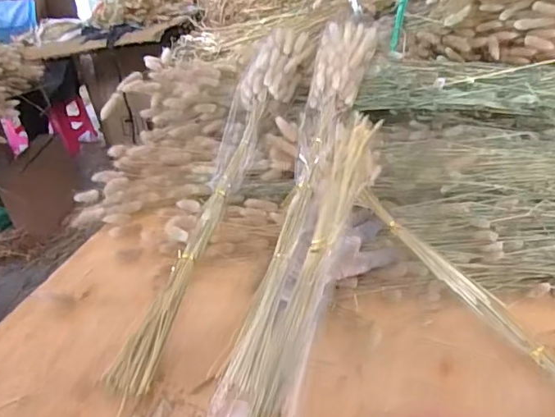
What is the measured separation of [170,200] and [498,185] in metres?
0.482

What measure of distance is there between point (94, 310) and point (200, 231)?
0.544 feet

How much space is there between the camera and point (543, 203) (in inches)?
25.31

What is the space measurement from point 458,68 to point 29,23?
188.6cm

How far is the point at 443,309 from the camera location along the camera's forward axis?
57.3 centimetres

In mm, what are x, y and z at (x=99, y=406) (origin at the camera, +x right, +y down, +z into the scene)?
(-178, 198, 516)

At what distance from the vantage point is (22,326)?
2.048 ft

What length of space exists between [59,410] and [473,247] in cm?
49.0

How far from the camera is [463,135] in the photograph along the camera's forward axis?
0.791m

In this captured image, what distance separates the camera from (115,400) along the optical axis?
0.518 meters

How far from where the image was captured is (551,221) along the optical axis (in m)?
0.630

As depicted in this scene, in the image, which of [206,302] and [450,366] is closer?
[450,366]

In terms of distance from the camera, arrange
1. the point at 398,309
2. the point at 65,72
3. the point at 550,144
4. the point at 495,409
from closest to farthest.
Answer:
the point at 495,409, the point at 398,309, the point at 550,144, the point at 65,72

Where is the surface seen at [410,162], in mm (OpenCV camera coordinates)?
(194, -67, 753)

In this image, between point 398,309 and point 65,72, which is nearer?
point 398,309

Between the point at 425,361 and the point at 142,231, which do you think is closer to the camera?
the point at 425,361

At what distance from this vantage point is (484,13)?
85.9 centimetres

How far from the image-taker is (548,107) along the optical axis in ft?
2.421

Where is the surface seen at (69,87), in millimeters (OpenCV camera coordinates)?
(-921, -535, 2289)

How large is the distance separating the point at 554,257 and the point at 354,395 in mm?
291

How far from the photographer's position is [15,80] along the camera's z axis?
152.4cm

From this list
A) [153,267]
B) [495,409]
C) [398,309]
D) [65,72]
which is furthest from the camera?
[65,72]

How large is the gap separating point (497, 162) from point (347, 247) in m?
0.273
